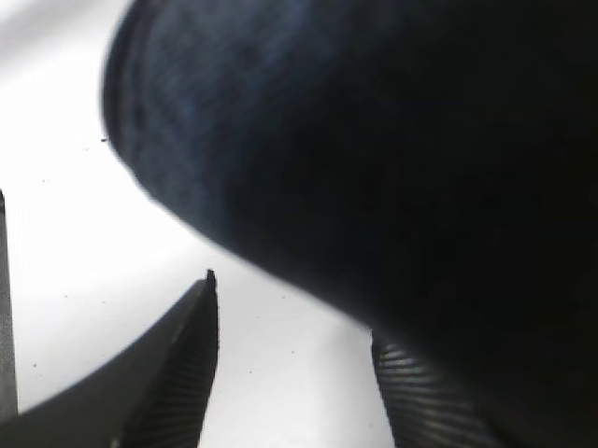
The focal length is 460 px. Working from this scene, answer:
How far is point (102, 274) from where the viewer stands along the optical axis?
0.235 m

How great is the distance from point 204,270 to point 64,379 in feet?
0.260

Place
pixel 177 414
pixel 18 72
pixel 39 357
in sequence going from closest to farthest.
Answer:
pixel 177 414 → pixel 39 357 → pixel 18 72

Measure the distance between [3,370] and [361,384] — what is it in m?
0.177

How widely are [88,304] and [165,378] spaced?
0.579 feet

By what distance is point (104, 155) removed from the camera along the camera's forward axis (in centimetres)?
28.6

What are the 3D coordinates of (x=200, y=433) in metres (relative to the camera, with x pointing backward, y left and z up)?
(-0.101, 0.022, -0.050)

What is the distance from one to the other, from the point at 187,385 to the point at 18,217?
246mm

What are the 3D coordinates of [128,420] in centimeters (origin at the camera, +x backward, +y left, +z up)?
(-6.1, 2.3, -2.8)

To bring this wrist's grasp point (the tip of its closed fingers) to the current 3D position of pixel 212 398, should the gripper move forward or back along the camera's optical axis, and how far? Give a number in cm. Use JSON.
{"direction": "forward", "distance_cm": 6.2}

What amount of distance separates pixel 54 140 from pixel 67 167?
34mm

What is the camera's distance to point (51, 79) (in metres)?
0.354

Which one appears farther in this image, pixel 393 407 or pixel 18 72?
pixel 18 72

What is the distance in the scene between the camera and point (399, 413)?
0.098 meters

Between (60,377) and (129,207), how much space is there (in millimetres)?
90

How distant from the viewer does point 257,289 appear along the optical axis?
7.94 inches

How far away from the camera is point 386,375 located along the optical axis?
0.352 feet

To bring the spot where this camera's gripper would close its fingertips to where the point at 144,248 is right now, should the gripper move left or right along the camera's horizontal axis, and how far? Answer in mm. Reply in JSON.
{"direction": "left", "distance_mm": 79}

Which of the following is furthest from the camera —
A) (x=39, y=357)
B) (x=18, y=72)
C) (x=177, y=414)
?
(x=18, y=72)

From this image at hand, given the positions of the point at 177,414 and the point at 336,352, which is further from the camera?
the point at 336,352

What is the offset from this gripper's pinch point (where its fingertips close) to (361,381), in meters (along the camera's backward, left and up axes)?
(-0.047, -0.023, -0.038)

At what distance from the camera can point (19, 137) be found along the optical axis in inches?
12.81

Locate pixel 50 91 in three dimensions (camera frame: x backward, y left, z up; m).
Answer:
(-0.346, 0.187, 0.087)

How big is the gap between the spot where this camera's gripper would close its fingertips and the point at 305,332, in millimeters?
68

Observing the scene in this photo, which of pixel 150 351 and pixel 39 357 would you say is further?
pixel 39 357

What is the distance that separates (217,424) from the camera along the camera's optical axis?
0.178m

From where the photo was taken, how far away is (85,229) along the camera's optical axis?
0.843 ft
